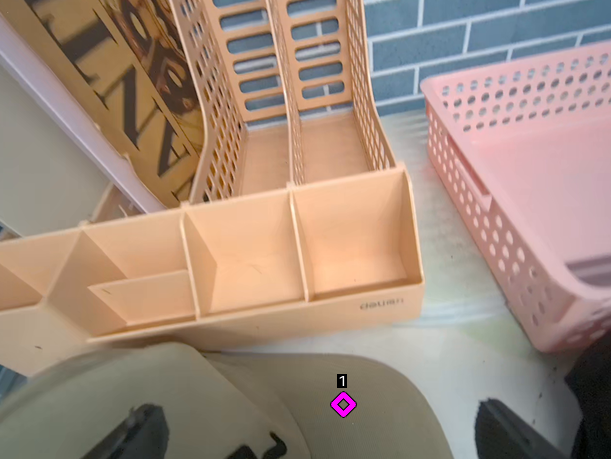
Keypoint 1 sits 5.0 inches from the gripper's fingertips.
